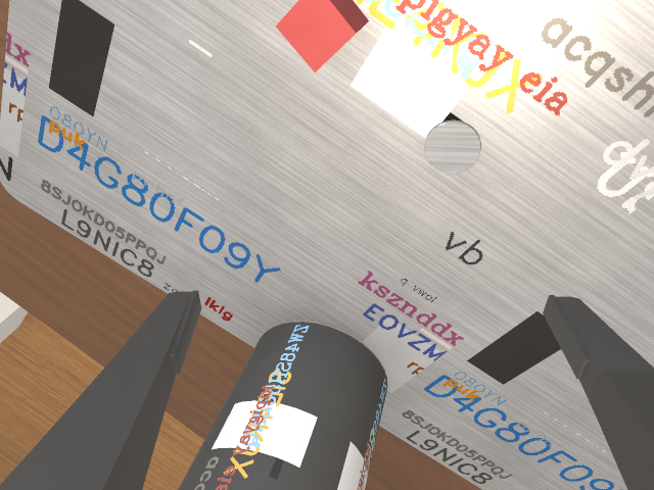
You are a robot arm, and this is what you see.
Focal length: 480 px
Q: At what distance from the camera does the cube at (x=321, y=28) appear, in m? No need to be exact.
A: 0.14 meters
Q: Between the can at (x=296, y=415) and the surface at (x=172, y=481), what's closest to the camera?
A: the can at (x=296, y=415)
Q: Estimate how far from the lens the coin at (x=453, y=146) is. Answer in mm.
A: 171 millimeters
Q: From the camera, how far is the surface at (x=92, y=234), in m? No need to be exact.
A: 0.26 meters
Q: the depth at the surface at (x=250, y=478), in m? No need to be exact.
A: 0.18 meters
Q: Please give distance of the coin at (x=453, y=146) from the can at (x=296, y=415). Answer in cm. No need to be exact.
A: 12 centimeters
